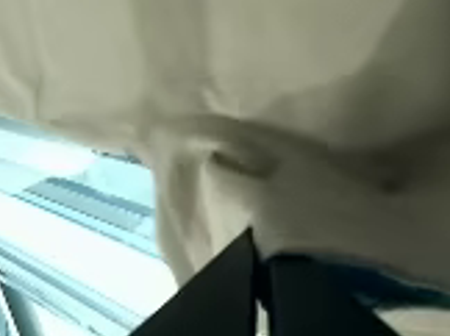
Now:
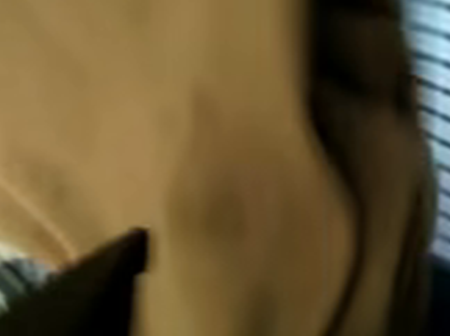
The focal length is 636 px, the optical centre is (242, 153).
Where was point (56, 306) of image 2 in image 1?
on the gripper
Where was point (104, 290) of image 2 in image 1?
on the gripper
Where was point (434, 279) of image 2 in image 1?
on the gripper
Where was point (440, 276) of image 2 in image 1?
on the gripper
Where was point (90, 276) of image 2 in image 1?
on the gripper
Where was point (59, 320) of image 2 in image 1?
on the gripper
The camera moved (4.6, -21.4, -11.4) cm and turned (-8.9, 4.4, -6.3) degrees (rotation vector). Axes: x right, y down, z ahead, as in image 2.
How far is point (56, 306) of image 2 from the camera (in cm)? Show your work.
Match in image 1: it moves with the camera, so can't triangulate
Estimated depth ≈ 11.5 cm
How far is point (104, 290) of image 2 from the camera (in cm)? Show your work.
Match in image 1: it moves with the camera, so can't triangulate
Estimated depth ≈ 12.6 cm
